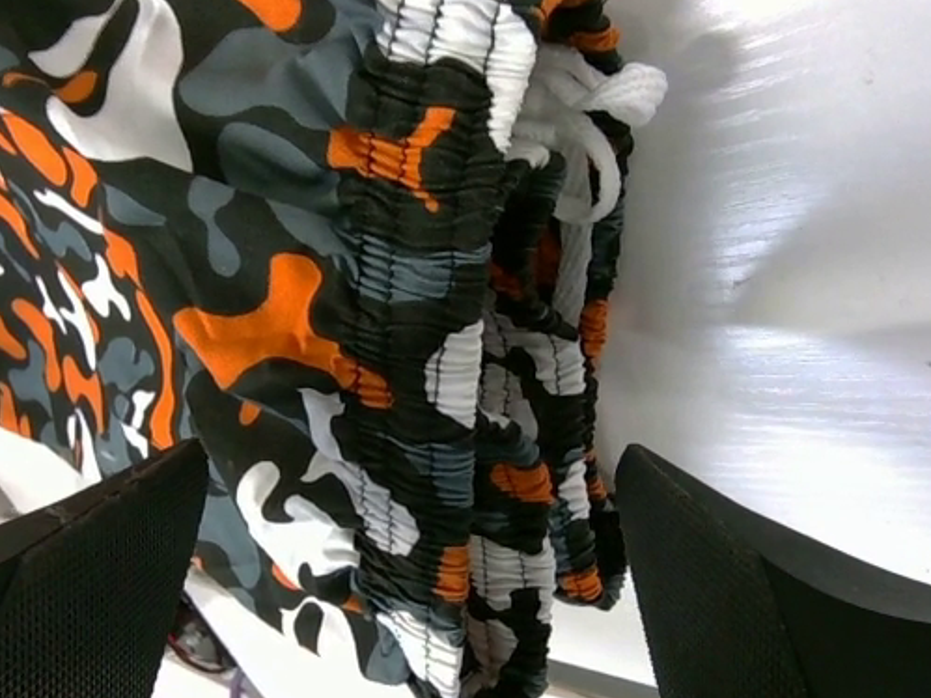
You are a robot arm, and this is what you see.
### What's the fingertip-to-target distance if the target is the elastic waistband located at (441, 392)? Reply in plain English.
Measured from the fingertips, the elastic waistband located at (441, 392) is 26mm away.

